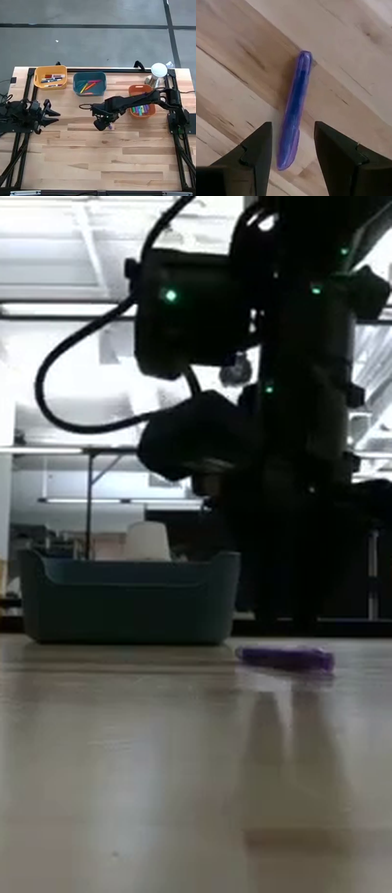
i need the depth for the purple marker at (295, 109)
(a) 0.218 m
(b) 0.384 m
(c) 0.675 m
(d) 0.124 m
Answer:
(d)
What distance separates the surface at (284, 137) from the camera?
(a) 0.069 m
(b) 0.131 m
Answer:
(b)
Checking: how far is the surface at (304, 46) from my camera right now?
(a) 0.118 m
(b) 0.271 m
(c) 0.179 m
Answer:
(a)
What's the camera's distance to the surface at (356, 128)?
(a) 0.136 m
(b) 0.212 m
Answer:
(a)
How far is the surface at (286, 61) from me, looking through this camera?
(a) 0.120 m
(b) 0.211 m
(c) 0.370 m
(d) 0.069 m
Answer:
(a)
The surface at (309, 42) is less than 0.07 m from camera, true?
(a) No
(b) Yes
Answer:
(a)
